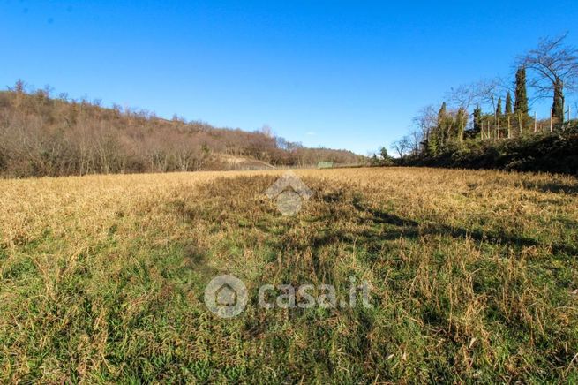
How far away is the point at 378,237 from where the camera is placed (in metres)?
5.25

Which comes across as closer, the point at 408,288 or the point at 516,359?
the point at 516,359

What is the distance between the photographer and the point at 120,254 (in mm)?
4594

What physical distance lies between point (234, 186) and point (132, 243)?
907 centimetres

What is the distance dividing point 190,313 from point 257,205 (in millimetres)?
5942

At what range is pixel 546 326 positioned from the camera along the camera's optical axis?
102 inches

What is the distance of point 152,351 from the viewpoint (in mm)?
2594

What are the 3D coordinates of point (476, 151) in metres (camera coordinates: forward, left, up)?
(23.98, -18.13, 3.96)

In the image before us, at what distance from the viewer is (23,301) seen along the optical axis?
10.6ft

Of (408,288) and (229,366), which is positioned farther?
(408,288)

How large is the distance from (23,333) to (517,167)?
2463cm

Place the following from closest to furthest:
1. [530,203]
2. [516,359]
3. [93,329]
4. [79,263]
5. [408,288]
[516,359], [93,329], [408,288], [79,263], [530,203]

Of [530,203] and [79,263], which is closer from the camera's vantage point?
[79,263]

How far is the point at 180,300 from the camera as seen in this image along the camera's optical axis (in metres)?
3.35

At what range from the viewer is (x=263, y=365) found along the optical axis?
7.95ft

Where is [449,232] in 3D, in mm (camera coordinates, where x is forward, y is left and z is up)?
(5145, -3322, -831)

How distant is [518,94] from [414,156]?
15097 millimetres

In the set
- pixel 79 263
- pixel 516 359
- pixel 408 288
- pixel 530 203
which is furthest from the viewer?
pixel 530 203

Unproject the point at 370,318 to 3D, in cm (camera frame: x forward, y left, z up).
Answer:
(295, -96, -149)

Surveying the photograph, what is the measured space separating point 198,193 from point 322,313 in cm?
1017

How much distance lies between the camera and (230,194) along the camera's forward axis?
37.8 ft

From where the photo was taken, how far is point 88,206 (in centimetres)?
825

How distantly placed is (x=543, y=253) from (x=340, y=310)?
3.64 m
